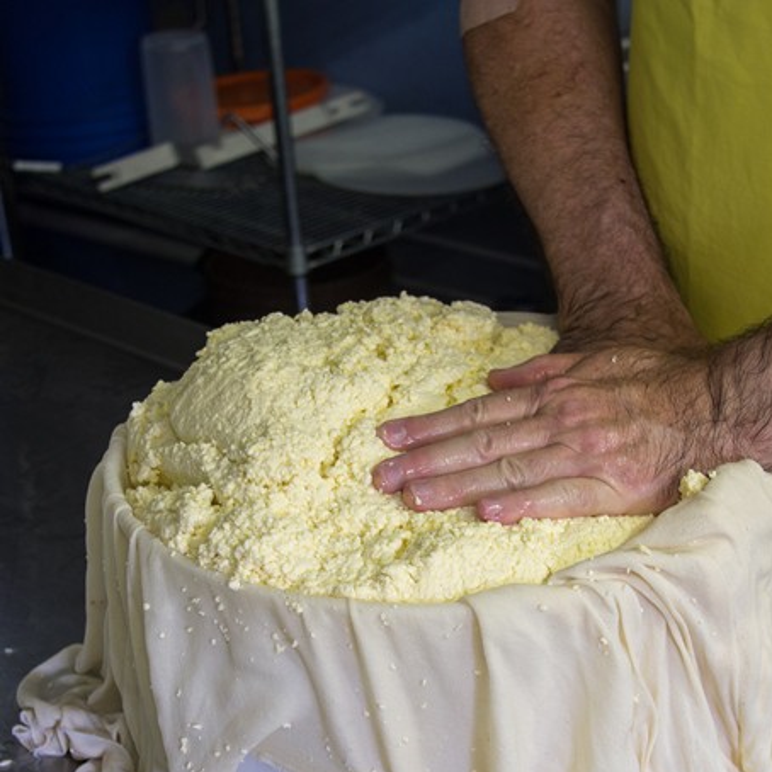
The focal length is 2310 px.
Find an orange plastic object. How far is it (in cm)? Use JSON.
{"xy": [257, 92], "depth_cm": 301.0}
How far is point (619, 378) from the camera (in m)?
1.443
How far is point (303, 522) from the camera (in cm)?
131.8
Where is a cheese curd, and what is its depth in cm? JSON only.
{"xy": [320, 449], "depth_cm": 135.5}
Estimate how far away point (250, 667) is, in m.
1.290
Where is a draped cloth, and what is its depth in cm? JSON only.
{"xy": [507, 721], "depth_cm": 126.4}
